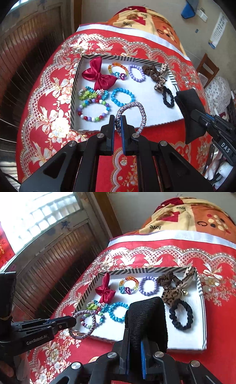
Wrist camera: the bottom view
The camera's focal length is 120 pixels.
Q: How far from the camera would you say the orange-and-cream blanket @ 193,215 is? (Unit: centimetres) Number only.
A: 41.1
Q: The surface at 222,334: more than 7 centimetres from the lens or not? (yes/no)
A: yes
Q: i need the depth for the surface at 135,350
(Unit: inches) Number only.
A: 3.7
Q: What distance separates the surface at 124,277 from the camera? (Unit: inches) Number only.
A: 15.6
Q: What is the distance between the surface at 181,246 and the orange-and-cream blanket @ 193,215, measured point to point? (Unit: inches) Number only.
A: 10.4
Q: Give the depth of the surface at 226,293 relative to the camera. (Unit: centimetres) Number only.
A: 21.2
